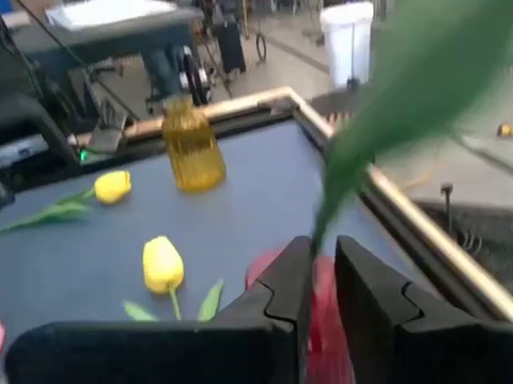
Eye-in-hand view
1. To point the jaws dead-on at the tulip stem at (x=173, y=292), how much should they move horizontally and vertically in the end effector's frame? I need it in cm.
left 11.4 and down 13.2
2. What's the distance from my viewpoint to the tulip stem at (x=173, y=292)? I need it in cm. Leave out the unit.
30.1
3. Move the jaws to point at the green leaf at (x=212, y=303): how far each way? I need it in cm.
left 7.7 and down 13.2
4. Measured only along the gripper's pointing direction, how far away from the fingertips is the green leaf at (x=212, y=303)? I need it in cm. Leave out the unit.
14.1
